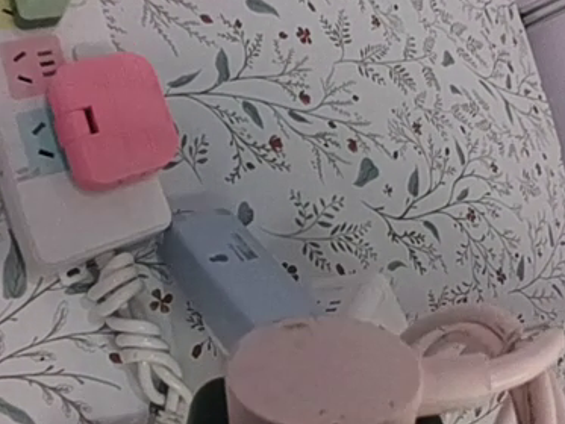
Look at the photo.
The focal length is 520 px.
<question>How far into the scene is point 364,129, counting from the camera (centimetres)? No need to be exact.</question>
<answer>43 cm</answer>
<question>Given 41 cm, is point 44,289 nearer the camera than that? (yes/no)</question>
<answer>yes</answer>
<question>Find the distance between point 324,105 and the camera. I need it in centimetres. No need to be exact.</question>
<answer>41 cm</answer>
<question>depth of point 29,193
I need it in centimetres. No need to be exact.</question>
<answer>23 cm</answer>
